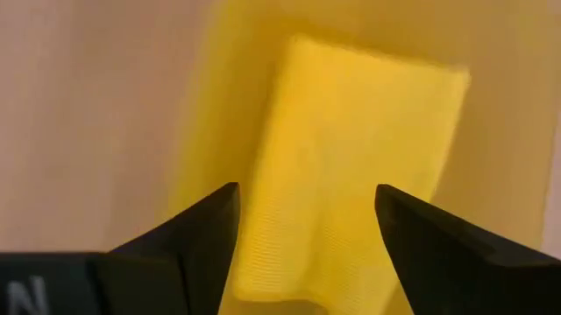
Where in the image do you see the folded yellow towel, and how far from the camera (in centimetres)? Format: JSON
Answer:
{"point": [350, 166], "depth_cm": 18.8}
